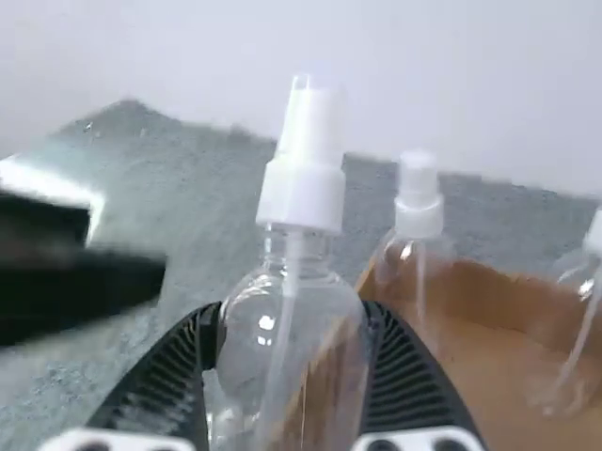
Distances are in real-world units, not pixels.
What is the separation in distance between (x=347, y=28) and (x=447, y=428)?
0.557 meters

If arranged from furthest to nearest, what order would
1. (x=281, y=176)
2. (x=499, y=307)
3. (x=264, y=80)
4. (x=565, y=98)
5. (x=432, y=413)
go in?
(x=264, y=80) → (x=565, y=98) → (x=499, y=307) → (x=281, y=176) → (x=432, y=413)

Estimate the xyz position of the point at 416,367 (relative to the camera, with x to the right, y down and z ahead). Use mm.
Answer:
(24, 32, 96)

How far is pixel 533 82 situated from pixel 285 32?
326mm

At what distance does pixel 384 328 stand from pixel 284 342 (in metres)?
0.026

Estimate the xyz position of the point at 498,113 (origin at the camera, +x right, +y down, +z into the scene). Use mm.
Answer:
(229, -137, 516)

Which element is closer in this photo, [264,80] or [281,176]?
[281,176]

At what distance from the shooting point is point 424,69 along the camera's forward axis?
53.2cm

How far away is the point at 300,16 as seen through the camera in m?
0.570

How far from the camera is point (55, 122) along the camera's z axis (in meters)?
0.990

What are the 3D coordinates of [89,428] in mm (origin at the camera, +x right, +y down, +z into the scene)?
(-39, 36, 76)

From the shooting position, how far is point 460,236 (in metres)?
0.473

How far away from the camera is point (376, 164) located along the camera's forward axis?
1.929 feet

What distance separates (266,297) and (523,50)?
0.480 metres

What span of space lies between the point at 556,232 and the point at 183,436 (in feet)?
1.611

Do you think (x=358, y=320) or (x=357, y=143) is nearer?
(x=358, y=320)

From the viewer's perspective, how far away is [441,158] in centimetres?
57.9

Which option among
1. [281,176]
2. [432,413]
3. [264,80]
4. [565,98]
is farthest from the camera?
[264,80]

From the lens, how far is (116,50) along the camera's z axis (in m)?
0.766

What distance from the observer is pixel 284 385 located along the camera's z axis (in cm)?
11.3

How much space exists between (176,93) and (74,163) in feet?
0.754

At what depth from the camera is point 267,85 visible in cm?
65.8

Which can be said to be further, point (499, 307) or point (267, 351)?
point (499, 307)
